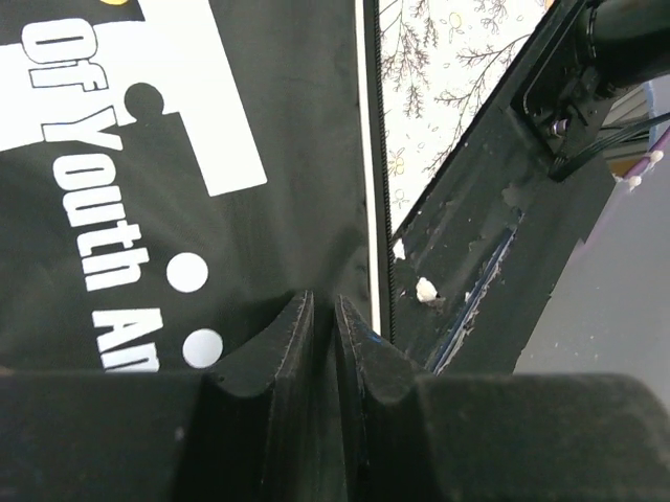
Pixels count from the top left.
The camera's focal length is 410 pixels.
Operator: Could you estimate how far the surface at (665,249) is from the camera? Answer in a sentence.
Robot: Relative to the camera, the surface at (665,249) sits at a depth of 34.7 cm.
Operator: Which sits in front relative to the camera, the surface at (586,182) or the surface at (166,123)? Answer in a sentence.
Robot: In the depth comparison of the surface at (586,182) and the surface at (166,123), the closer one is the surface at (166,123).
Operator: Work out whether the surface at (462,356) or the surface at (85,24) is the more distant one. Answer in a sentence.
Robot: For the surface at (462,356) versus the surface at (85,24), the deeper object is the surface at (462,356).
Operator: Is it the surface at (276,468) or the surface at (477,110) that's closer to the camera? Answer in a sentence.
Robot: Of the two, the surface at (276,468) and the surface at (477,110), the one nearest the camera is the surface at (276,468).
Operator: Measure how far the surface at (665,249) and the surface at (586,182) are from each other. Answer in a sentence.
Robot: The vector from the surface at (665,249) to the surface at (586,182) has a length of 12.7 cm.
